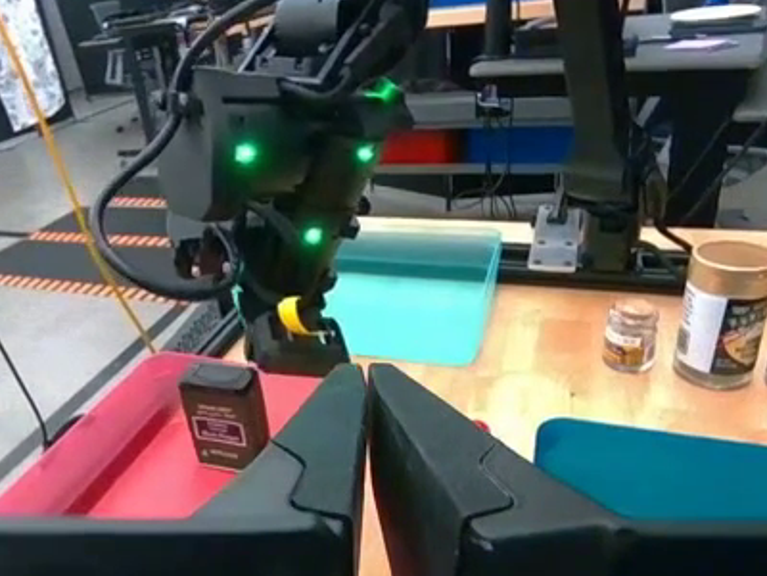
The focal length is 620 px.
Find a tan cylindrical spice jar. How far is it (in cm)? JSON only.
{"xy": [735, 267], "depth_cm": 46.5}
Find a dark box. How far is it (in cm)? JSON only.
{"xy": [219, 388], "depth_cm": 46.0}
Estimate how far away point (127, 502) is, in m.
0.474
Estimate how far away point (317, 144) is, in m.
0.341
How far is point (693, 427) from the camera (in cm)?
47.7
